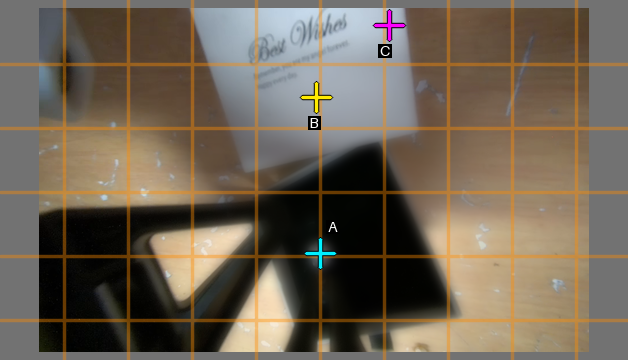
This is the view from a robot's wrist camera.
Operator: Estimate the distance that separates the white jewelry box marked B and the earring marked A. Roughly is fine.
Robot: 8 cm
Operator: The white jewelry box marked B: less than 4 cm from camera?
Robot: no
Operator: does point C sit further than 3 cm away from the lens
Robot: yes
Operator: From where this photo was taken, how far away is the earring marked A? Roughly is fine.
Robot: 11 cm
